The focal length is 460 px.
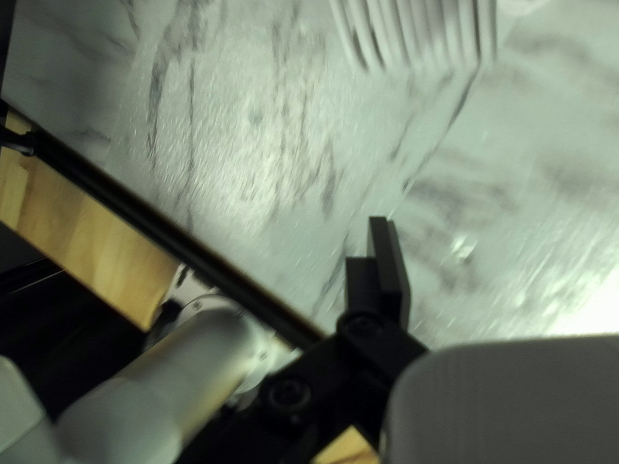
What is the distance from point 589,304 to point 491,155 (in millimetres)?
155

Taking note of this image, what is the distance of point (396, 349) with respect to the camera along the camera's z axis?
0.326 feet

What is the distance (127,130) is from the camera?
0.525 meters

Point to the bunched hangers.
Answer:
[420,35]

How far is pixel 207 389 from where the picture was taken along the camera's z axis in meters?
0.447

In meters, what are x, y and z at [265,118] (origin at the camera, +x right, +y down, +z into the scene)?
(-0.041, -0.109, 0.459)

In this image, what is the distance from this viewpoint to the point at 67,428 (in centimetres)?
33.5

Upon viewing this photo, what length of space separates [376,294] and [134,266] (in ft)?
1.730

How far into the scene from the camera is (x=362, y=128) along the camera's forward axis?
426 millimetres

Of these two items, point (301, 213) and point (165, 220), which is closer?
point (301, 213)

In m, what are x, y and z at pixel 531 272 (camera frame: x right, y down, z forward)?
(0.194, 0.035, 0.406)

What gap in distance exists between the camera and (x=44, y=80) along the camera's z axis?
0.545 m

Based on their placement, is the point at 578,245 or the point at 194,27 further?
the point at 194,27

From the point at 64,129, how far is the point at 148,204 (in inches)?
5.12

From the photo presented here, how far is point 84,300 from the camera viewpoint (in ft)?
3.209

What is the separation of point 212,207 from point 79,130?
181 millimetres

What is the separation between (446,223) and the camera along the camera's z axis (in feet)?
1.384

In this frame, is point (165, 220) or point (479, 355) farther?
point (165, 220)
